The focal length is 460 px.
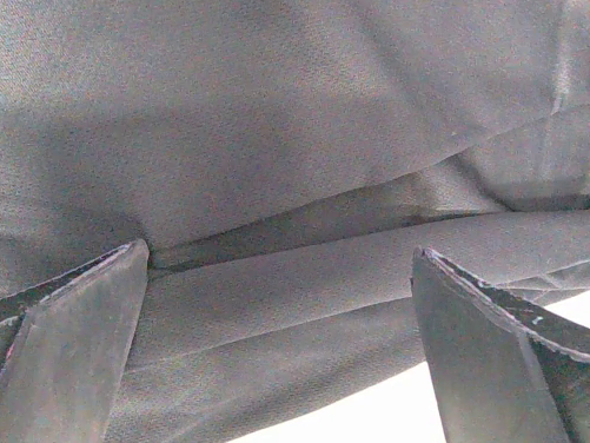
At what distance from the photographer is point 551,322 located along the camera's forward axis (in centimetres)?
8.7

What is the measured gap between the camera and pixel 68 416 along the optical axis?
101 millimetres

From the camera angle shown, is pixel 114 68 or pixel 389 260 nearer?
pixel 114 68

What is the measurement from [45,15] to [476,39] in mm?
142

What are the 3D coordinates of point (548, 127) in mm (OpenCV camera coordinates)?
(110, -41, 197)

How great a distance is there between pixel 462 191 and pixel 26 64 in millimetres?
163

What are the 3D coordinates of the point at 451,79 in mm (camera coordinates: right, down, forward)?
(59, -53, 170)

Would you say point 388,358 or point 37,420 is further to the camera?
point 388,358

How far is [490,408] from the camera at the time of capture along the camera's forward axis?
9.0 cm

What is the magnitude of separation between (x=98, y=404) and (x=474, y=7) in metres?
0.173

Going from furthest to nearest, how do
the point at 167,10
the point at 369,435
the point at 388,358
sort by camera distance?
the point at 369,435, the point at 388,358, the point at 167,10

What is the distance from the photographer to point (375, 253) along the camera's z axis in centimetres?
17.6

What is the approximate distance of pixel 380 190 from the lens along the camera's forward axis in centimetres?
18.0

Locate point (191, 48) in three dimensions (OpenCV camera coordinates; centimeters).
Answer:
(-3.0, -5.1, 13.3)

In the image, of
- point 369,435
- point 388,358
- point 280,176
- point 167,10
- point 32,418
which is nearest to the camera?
point 32,418

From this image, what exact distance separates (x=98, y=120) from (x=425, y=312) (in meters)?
0.110

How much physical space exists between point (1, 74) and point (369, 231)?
134mm

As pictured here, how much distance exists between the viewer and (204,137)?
145 mm

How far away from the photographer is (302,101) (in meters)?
0.153

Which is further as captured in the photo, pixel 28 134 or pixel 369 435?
pixel 369 435

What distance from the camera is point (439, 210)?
0.195 metres

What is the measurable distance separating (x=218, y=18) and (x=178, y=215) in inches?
2.49

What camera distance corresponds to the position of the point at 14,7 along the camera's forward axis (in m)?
0.113
